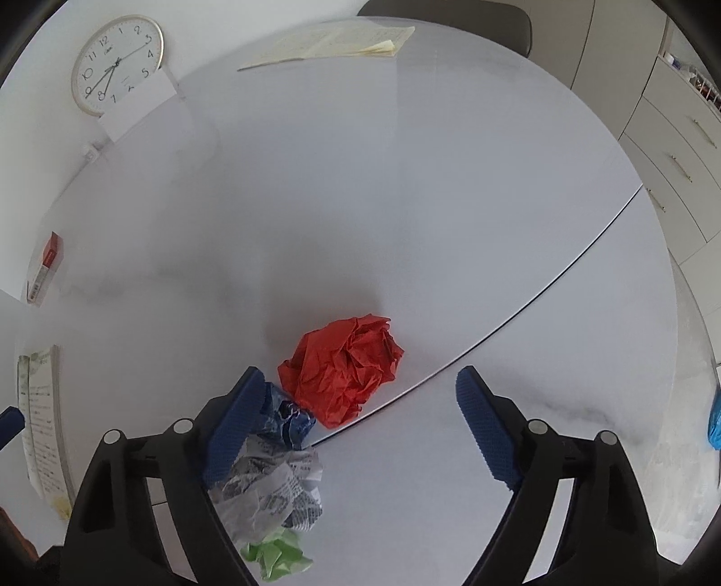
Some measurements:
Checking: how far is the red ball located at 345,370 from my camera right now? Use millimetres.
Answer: 121 mm
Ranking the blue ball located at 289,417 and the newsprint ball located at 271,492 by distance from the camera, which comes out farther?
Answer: the blue ball
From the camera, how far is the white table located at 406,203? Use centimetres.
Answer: 19.5 cm
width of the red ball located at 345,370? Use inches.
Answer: 1.7 in
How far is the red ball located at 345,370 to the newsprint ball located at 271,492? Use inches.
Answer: 2.7 in
